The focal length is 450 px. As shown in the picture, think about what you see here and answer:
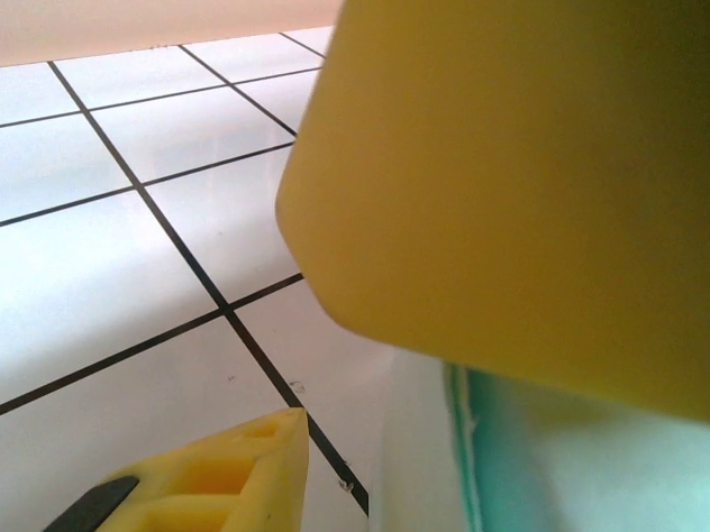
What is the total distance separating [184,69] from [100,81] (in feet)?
0.201

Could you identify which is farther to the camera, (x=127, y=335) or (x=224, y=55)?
(x=224, y=55)

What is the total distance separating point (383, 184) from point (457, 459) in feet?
0.182

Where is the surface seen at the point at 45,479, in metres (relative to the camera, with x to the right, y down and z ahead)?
(-0.085, 0.059, 0.120)

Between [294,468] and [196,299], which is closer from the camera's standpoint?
[294,468]

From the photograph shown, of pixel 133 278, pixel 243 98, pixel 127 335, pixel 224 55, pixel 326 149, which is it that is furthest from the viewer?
pixel 224 55

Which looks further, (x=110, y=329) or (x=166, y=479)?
(x=110, y=329)

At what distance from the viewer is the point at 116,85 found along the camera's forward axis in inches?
12.25

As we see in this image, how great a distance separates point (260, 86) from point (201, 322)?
226 mm

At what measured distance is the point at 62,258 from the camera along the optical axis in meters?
0.183

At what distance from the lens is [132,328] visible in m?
0.160

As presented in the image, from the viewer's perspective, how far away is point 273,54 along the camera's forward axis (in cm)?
38.5

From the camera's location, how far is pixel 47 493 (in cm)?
11.8

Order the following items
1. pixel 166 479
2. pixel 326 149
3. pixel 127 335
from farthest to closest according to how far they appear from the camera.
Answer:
pixel 127 335, pixel 166 479, pixel 326 149

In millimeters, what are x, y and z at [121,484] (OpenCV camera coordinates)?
(-33, 31, 62)

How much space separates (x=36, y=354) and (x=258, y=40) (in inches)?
13.82

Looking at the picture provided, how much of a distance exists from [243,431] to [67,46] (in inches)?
16.28

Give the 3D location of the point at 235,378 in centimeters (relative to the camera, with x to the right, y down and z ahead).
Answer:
(-4.0, 3.8, 14.8)

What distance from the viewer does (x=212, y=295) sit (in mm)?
175

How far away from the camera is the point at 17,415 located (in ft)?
0.434

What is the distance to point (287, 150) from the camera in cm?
26.5

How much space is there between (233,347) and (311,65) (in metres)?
0.290

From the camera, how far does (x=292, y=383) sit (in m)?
0.149
